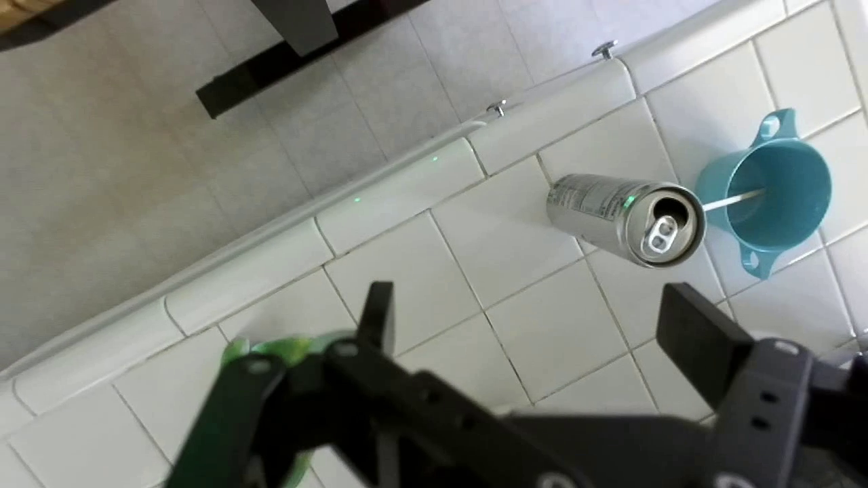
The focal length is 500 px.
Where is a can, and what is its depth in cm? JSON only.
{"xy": [603, 210], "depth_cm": 34.4}
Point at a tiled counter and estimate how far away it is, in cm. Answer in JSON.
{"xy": [515, 230], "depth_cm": 46.4}
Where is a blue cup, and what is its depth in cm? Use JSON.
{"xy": [786, 183], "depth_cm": 44.3}
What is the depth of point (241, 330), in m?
0.459
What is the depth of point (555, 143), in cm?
45.3
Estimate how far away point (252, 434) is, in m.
0.088
